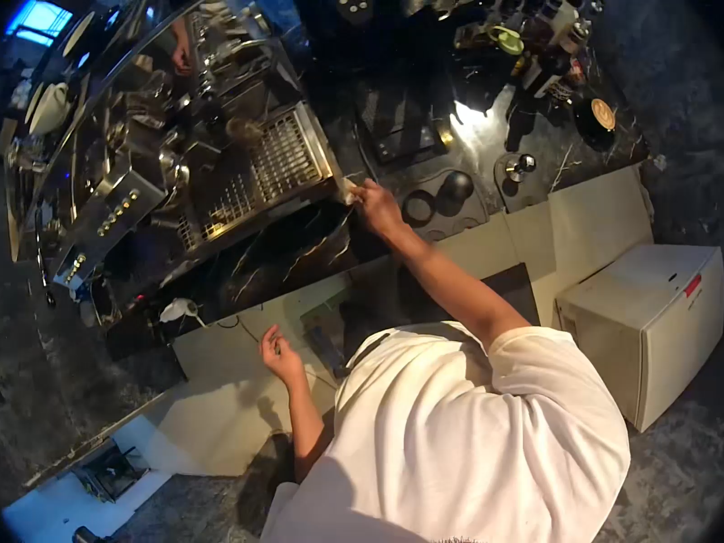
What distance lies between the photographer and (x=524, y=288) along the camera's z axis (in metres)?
1.445

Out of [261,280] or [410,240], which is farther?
[261,280]

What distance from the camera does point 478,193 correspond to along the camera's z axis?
0.577 meters

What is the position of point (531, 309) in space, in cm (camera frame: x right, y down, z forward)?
(101.5, 22.5, 143.6)

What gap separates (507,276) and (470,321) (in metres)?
1.308

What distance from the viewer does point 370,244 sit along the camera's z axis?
0.611m

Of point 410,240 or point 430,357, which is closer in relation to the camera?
point 430,357

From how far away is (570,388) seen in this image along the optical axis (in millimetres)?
186

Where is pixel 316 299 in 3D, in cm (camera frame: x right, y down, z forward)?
(-26.8, 16.3, 160.9)

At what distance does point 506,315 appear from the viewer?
0.374m

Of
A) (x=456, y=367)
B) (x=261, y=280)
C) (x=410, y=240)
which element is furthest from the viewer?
(x=261, y=280)

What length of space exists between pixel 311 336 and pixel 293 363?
1189 millimetres

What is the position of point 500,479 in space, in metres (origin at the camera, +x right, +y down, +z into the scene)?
(0.103, 0.152, 0.143)

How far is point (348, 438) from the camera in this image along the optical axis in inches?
11.32

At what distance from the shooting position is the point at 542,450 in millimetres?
149

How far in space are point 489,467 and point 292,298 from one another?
1.568m

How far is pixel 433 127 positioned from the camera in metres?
0.570

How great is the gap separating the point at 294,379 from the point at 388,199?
39.6cm

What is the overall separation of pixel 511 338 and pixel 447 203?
13.93 inches

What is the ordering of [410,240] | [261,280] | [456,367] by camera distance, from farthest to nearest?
[261,280]
[410,240]
[456,367]

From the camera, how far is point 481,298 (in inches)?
15.58

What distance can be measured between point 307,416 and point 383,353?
0.200m
